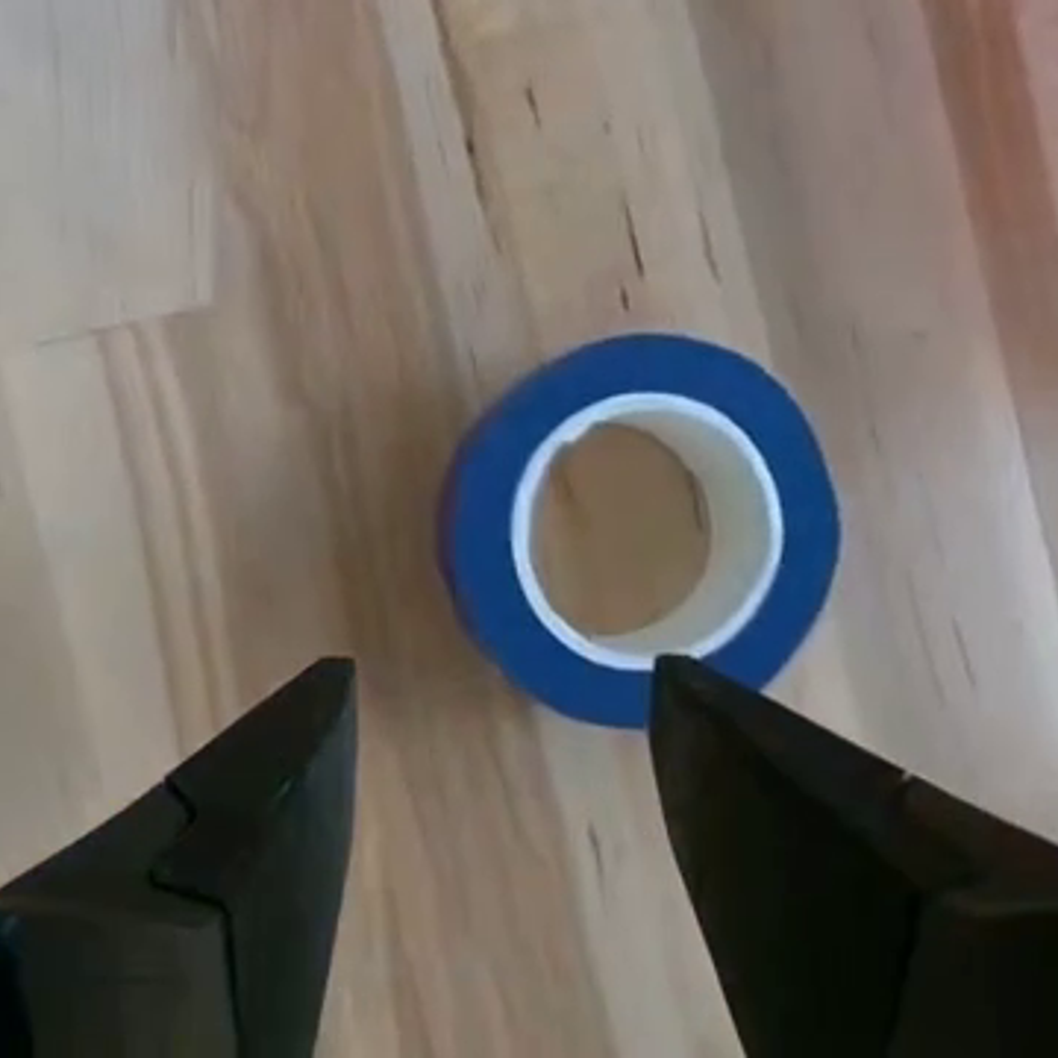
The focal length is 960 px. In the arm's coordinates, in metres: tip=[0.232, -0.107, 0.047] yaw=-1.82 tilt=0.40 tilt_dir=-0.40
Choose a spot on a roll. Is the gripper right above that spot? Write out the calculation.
Roll: at (642, 527)
Going straight down, the gripper lands at: (485, 663)
Gap right in the image ≈ 0.031 m
Gap up in the image ≈ 0.021 m
Image right, in the arm's axes = (cos(yaw), sin(yaw)) = (cos(-1.82), sin(-1.82)) = (-0.247, -0.969)
Image up, in the arm's axes = (-sin(yaw), cos(yaw)) = (0.969, -0.247)
Move = gap right × image right + gap up × image up = 0.031 × (-0.247, -0.969) + 0.021 × (0.969, -0.247) = (0.013, -0.035) m
Target = tip + move = (0.232, -0.107) + (0.013, -0.035) = (0.245, -0.142) m
Length of the move = √(0.013² + (-0.035)²) = 0.037 m
Lined up (within 0.02 m)? 0.037 ≥ 0.02, so no
